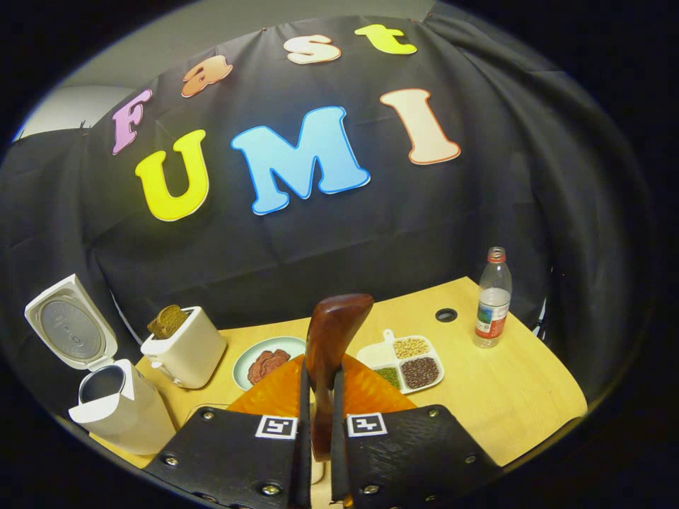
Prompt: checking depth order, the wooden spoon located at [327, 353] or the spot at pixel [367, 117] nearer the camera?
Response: wooden spoon located at [327, 353]

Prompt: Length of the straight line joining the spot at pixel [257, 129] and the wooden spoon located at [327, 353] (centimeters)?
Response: 67.3

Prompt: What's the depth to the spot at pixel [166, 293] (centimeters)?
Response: 67.2

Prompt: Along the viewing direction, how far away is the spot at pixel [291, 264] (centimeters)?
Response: 64.5

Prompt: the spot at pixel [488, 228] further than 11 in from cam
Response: Yes.

